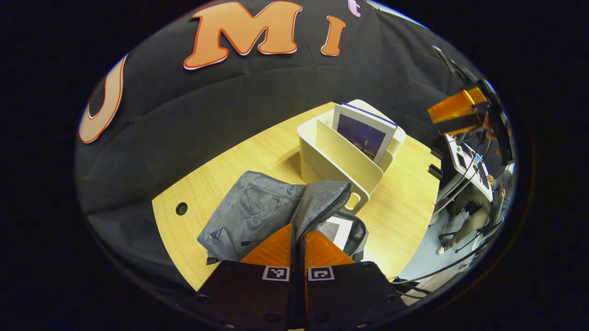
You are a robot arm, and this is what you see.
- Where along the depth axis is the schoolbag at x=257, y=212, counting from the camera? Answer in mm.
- ~383 mm.
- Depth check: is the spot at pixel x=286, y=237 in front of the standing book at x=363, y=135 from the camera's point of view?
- Yes.
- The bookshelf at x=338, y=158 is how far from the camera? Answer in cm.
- ~42.5 cm.
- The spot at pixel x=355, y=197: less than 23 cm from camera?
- No.
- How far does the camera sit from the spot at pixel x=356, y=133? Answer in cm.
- ~35.6 cm.
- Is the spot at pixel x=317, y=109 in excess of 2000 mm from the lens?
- No.
